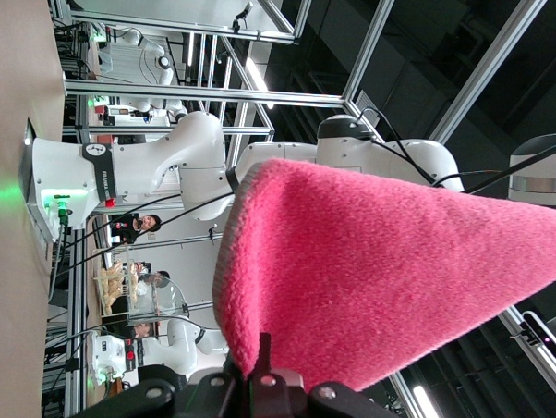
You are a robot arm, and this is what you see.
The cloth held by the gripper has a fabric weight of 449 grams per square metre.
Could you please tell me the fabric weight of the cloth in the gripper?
The cloth's fabric weight is 449 grams per square metre.

Give me the depth of the spot at pixel (x=265, y=280). Give it in cm. A rough figure will do.
Depth: 15 centimeters.

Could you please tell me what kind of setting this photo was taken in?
A robotics lab or workshop

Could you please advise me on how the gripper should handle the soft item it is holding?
Please keep a firm grip on one edge and move it slowly so that it doesn't slip or snag on the nearby cables.

The spot at pixel (x=15, y=111) is it farther from camera than the towel located at (x=373, y=278)?
yes

Find the distance between the spot at pixel (x=271, y=204) and the camera. Give it in cm. A rough figure will do.
15 centimeters.

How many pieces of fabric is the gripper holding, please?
The gripper is holding one piece of fabric.

